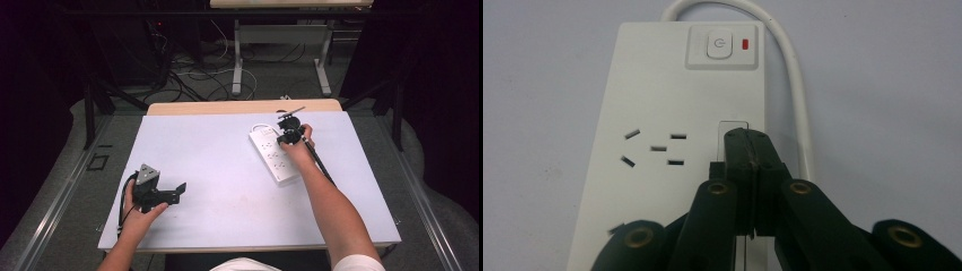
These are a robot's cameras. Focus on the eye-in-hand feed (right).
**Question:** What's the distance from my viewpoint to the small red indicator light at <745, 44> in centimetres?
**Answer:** ~13.1 cm

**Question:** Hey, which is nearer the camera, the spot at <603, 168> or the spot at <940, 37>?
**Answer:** the spot at <603, 168>

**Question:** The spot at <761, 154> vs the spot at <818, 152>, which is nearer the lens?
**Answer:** the spot at <761, 154>

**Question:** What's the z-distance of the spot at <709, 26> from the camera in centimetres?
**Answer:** ~13.6 cm

